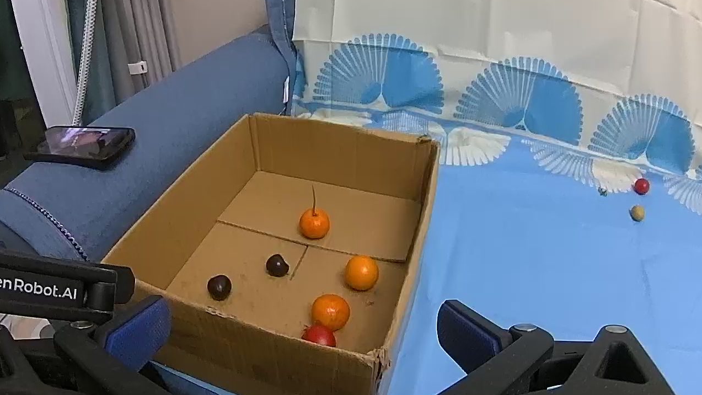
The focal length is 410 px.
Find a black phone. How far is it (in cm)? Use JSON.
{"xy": [98, 149], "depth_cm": 45.9}
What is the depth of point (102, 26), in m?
0.857
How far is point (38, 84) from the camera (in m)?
1.016
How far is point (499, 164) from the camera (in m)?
0.682
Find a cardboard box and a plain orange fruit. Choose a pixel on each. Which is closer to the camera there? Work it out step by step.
Cardboard box: at (232, 211), depth ≈ 58.2 cm
Plain orange fruit: at (331, 310), depth ≈ 40.1 cm
Depths: 40.1 < 58.2
Answer: plain orange fruit
